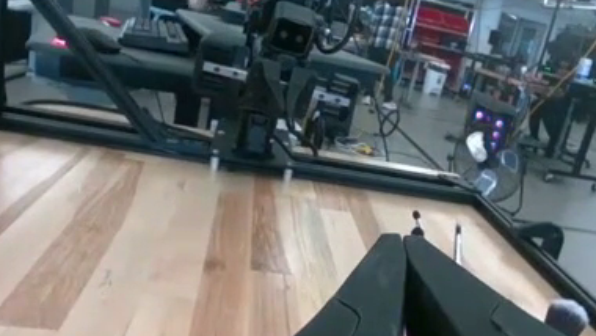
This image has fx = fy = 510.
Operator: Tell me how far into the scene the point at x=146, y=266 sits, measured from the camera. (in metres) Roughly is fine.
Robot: 0.47 metres
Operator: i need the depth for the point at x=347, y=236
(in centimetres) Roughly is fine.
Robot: 61 centimetres
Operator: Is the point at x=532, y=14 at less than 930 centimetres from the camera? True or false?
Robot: True
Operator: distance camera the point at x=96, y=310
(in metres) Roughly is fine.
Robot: 0.40 metres
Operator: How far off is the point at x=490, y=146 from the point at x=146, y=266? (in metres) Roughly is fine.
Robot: 3.38 metres
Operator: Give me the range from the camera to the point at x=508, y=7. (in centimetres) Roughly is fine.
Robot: 463 centimetres
